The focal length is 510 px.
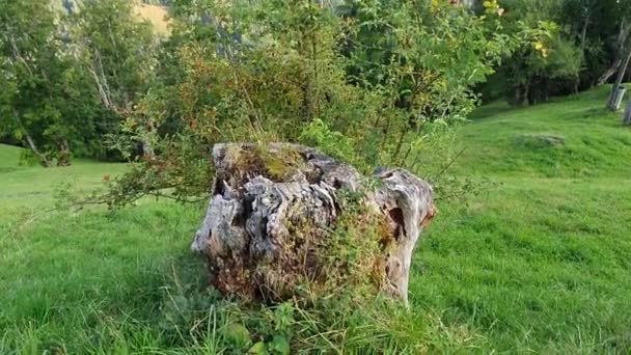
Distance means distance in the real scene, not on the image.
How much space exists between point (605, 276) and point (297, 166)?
13.6 ft

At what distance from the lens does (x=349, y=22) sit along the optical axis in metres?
4.35

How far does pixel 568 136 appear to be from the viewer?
1553 cm

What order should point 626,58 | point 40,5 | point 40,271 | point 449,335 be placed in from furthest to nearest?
point 40,5
point 626,58
point 40,271
point 449,335

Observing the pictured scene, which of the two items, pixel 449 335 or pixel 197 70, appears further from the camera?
pixel 197 70

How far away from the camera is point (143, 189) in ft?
15.2

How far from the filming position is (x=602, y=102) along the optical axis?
24000 millimetres

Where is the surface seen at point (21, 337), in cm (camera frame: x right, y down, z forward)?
(-189, 103, 326)

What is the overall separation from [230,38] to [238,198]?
1847 mm

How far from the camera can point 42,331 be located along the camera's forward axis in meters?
3.41

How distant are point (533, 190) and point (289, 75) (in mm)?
6909

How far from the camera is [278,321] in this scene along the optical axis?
9.04 ft

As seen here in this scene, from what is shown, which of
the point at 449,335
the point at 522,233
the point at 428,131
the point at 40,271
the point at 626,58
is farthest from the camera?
the point at 626,58

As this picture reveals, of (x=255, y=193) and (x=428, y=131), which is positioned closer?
(x=255, y=193)

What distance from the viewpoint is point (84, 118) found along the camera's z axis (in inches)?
1351

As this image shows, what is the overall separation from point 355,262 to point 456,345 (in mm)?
751

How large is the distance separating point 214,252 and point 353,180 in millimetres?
995

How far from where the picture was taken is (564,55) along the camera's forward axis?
85.5 ft

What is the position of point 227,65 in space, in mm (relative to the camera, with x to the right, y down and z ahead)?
(-759, -965, 4398)

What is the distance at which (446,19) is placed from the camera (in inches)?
143

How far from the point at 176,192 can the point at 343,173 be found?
6.61ft

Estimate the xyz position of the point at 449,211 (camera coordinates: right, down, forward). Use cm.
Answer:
(211, 53, 800)

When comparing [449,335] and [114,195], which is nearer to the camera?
[449,335]
